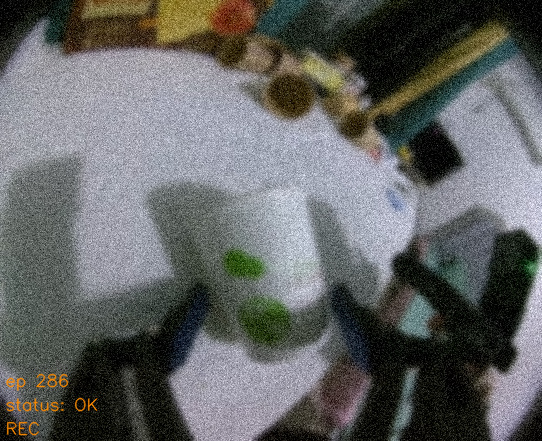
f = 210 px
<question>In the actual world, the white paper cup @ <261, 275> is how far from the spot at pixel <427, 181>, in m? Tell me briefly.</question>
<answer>1.952 m or so.</answer>
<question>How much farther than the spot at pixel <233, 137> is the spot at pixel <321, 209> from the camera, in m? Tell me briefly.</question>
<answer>The spot at pixel <321, 209> sits 0.031 m further back.</answer>
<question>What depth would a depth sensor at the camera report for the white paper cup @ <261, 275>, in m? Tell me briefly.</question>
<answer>0.091 m, roughly.</answer>
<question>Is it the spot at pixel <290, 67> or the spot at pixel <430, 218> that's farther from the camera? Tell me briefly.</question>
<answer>The spot at pixel <430, 218>, I'd say.</answer>
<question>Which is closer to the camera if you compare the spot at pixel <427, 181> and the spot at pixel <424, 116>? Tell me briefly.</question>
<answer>The spot at pixel <424, 116>.</answer>
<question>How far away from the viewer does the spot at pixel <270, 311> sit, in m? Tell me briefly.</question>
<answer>Somewhere near 0.091 m.</answer>
